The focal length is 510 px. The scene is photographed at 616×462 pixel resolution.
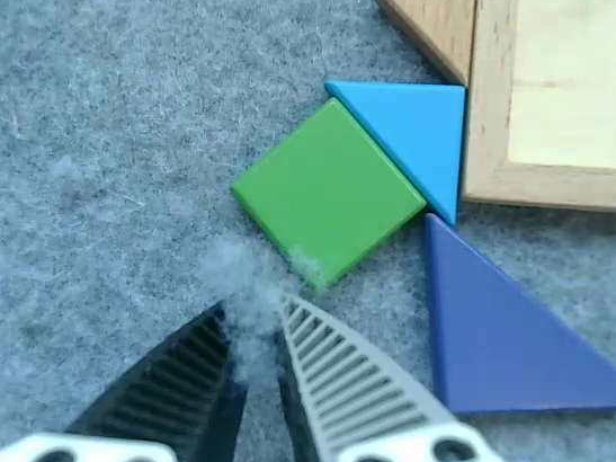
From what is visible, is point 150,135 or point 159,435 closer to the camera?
point 159,435

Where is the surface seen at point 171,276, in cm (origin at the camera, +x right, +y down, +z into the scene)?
(-3.6, 1.2, 13.2)

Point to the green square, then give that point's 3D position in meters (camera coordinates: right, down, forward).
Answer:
(329, 192), at (0.005, -0.009, 0.121)

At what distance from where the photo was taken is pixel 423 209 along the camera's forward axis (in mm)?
128

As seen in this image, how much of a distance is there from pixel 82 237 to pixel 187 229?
28mm

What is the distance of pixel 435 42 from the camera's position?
0.400 ft

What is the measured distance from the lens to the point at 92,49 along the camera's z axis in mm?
135

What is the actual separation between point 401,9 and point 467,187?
4.6cm

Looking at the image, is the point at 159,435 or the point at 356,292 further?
the point at 356,292

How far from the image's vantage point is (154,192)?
0.435 feet

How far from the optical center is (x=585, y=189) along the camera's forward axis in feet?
0.388

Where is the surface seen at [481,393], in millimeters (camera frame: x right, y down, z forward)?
(39, 36, 117)

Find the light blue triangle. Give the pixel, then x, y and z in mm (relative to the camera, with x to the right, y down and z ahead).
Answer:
(412, 134), at (25, -23, 121)

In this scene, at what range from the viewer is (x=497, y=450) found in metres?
0.126

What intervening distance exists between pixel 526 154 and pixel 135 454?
0.101 meters

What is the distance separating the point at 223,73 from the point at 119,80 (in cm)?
2.8

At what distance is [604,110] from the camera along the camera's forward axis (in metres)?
0.125

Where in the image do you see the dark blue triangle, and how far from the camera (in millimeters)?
(491, 338), 117 millimeters

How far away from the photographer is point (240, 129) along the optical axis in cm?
13.2
